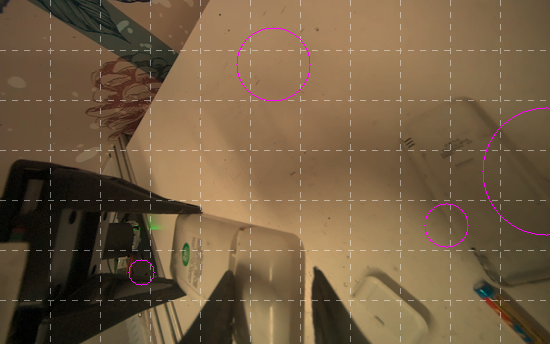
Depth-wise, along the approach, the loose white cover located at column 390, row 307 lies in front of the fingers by 4 centimeters.
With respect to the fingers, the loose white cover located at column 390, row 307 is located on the right.
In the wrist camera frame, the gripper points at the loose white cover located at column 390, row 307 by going down.
